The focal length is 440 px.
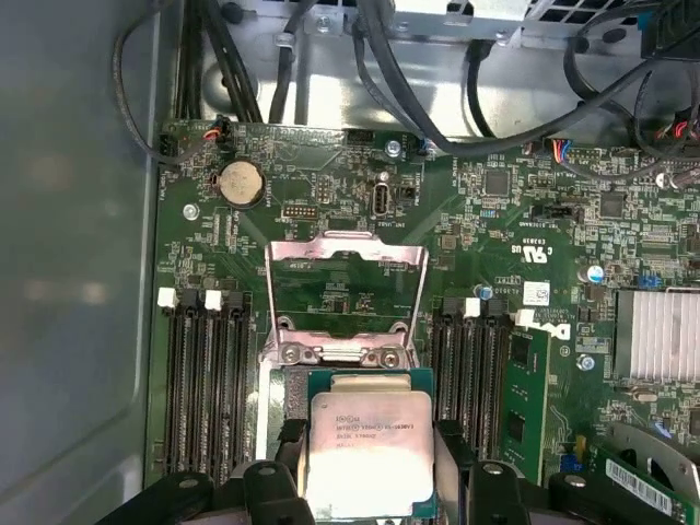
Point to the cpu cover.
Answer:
(345, 251)

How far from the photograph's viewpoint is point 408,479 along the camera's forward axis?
150 millimetres

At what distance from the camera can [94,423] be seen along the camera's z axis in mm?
164

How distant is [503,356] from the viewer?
0.203m

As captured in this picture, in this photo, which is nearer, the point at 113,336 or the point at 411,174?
the point at 113,336

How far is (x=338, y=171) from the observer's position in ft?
0.683

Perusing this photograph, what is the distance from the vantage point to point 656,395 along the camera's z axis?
212 millimetres

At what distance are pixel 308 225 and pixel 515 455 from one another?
140mm

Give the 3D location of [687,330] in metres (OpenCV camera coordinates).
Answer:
(0.163, 0.030, 0.206)

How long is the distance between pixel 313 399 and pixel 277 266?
74 mm

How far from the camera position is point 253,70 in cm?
22.3

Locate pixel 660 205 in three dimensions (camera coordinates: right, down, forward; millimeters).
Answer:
(155, -31, 213)

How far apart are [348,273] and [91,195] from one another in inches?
4.36

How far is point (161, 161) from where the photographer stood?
19.1cm

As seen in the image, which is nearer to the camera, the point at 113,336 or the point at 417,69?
the point at 113,336

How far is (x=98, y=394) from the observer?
0.544 ft

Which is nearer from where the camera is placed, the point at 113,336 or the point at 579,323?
the point at 113,336

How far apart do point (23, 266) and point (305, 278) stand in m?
0.112
